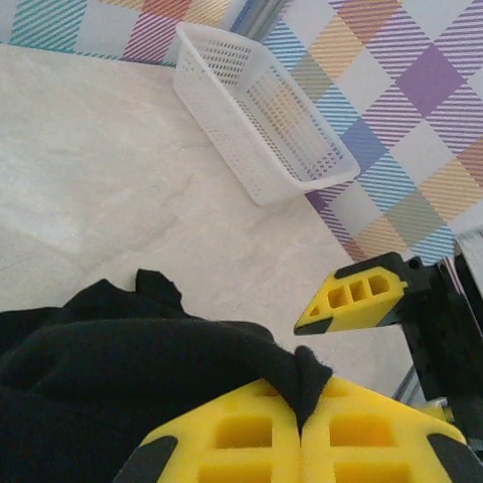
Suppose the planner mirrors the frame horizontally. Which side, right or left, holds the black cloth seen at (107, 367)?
right
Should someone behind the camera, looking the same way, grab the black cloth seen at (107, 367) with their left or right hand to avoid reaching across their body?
left
